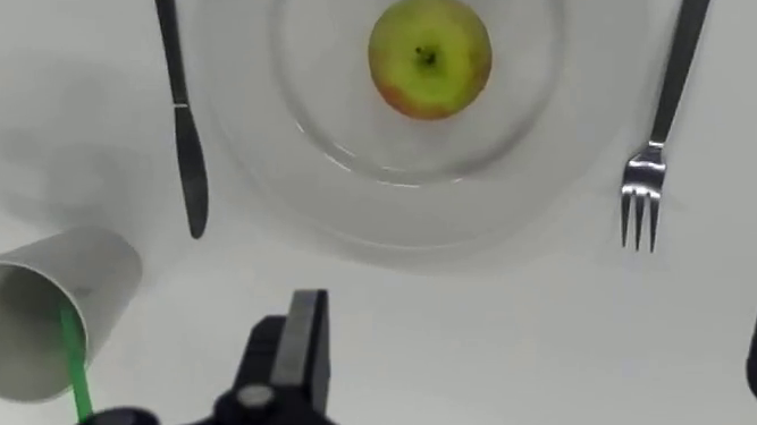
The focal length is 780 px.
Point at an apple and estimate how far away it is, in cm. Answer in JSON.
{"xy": [427, 37], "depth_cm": 40.1}
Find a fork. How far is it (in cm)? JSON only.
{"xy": [645, 173], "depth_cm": 48.2}
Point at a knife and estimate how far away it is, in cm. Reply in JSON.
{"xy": [185, 134], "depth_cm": 50.2}
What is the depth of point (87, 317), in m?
0.432
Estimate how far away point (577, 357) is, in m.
0.523
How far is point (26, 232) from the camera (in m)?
0.529
